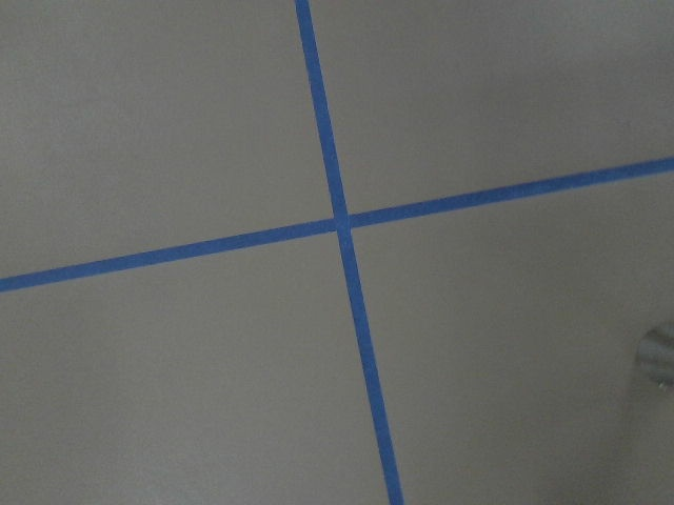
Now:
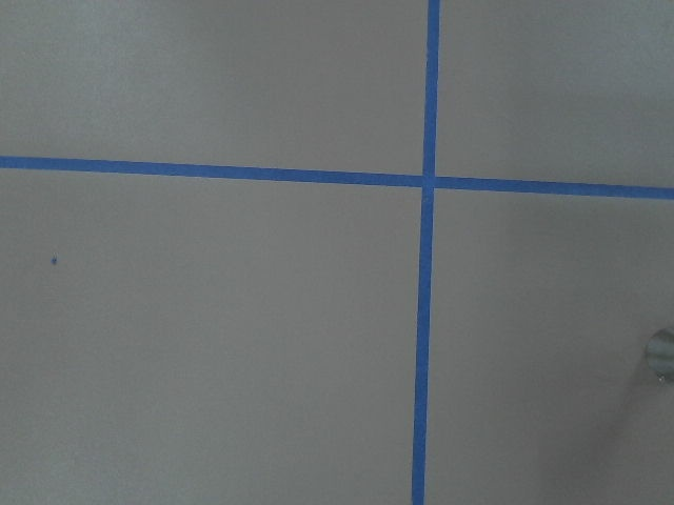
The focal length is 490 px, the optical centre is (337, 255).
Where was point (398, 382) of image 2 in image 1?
[361, 455]
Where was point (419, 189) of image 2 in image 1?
[334, 234]
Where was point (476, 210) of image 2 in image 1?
[404, 243]
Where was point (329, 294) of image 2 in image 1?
[263, 375]
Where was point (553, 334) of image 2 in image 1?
[523, 363]
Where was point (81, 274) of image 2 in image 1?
out of view
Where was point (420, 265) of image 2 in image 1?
[356, 320]
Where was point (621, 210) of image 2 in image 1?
[573, 202]
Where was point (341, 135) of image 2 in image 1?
[235, 194]
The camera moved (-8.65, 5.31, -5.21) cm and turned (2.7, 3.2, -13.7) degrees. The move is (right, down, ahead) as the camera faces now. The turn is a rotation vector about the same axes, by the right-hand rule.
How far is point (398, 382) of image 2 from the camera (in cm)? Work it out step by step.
Same point in image 1: (361, 455)
Lens distortion: small
Without the rotation = (361, 455) rotated by (-2.7, -3.2, 13.7) degrees = (282, 479)
Shift in x = 282 - 398 = -116 px
Pixels from centre = 282 - 337 = -55 px
Depth = (focal length * move right - pixels from centre * move ahead) / shift = (490 * (-8.65) - (-55) * (-5.21)) / (-116) = (-4238.5 - 286.55) / (-116) = -4525.05 / (-116) = 39.0 cm
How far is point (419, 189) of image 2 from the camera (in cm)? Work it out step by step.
Same point in image 1: (334, 234)
Lens distortion: small
Without the rotation = (334, 234) rotated by (-2.7, -3.2, 13.7) degrees = (309, 254)
Shift in x = 309 - 419 = -110 px
Pixels from centre = 309 - 337 = -28 px
Depth = (focal length * move right - pixels from centre * move ahead) / shift = (490 * (-8.65) - (-28) * (-5.21)) / (-110) = (-4238.5 - 145.88) / (-110) = -4384.38 / (-110) = 39.9 cm
